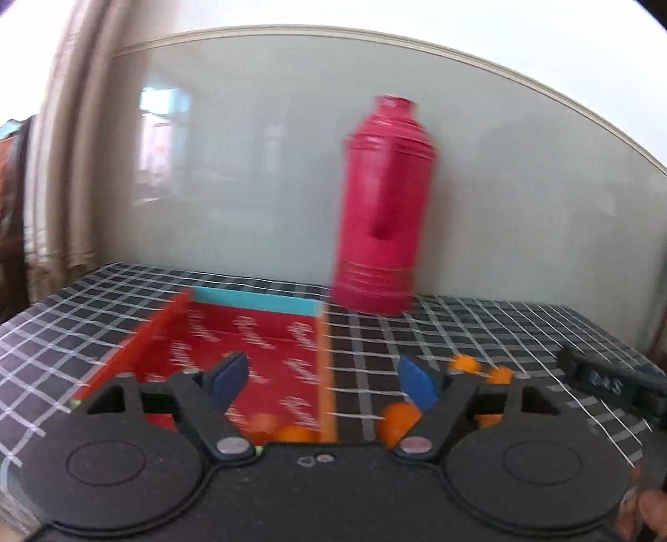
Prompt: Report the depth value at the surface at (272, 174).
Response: 569 millimeters

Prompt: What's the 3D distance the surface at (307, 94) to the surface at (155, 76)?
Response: 359 millimeters

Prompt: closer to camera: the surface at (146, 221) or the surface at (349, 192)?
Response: the surface at (349, 192)

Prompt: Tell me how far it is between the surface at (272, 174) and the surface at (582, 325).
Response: 743 millimeters

